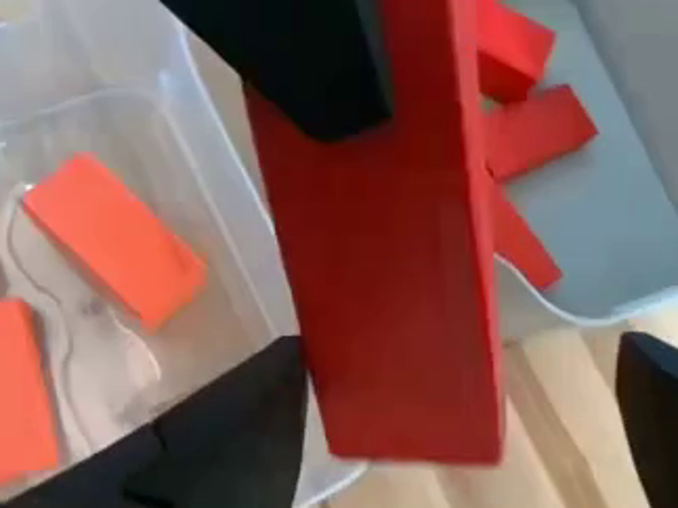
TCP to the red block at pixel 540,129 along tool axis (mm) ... 226
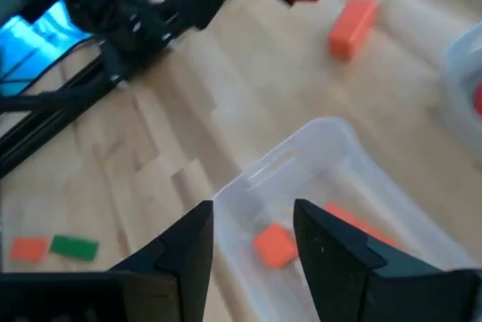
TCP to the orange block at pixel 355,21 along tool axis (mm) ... 268
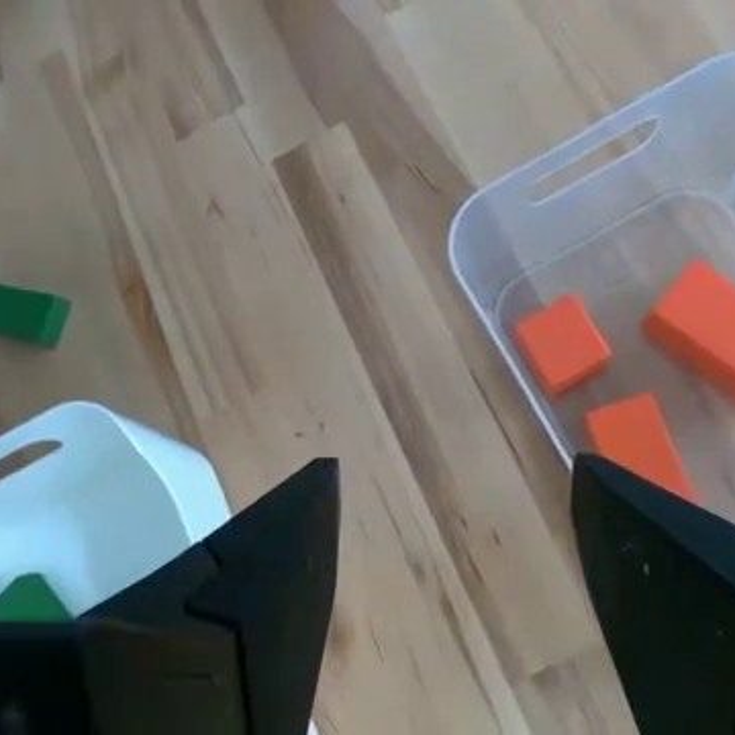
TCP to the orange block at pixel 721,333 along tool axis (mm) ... 154
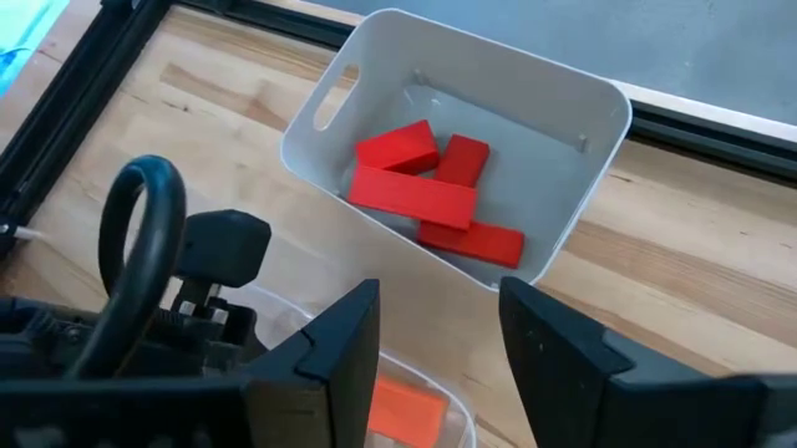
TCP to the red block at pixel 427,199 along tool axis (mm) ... 182
